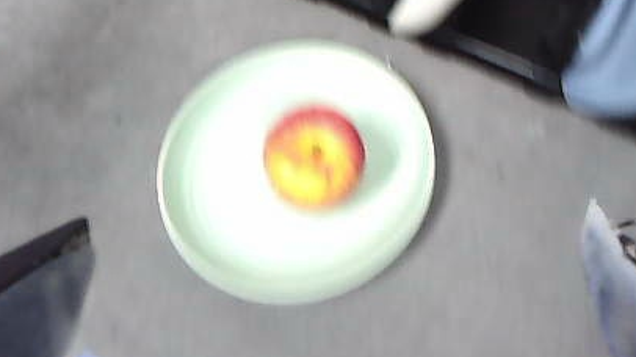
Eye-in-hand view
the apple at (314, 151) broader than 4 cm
Yes.
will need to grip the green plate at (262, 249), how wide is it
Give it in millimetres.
199 mm.
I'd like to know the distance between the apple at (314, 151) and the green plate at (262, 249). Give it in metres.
0.088 m.
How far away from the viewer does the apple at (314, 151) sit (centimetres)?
46.3 cm.
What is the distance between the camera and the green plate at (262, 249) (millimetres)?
497 mm.
